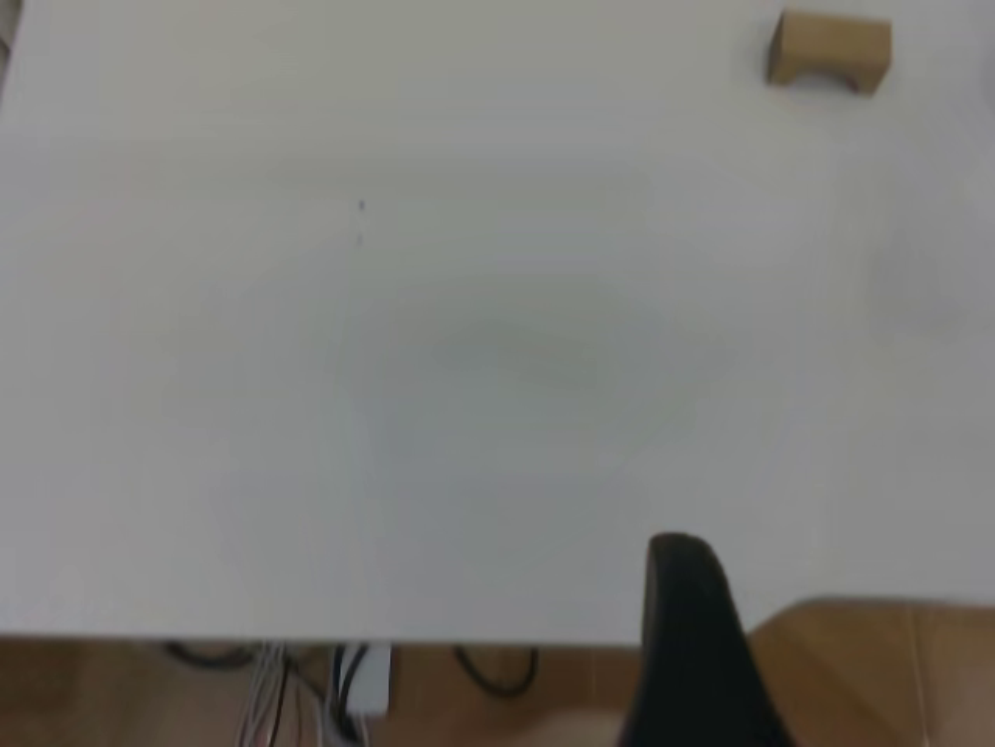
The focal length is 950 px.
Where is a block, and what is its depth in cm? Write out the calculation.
Pixel: (844, 47)
Edges: (771, 46), (890, 59)
Apparent size = sqrt((890 - 771)^2 + (59 - 46)^2) = 120 px
Physical size: about 6.4 cm
Distance from the camera = focal length * physical size / apparent size = 950 * 6.4 / 120 = 50.7 cm
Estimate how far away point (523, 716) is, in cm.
113.9
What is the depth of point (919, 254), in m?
0.52
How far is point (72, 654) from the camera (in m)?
1.18
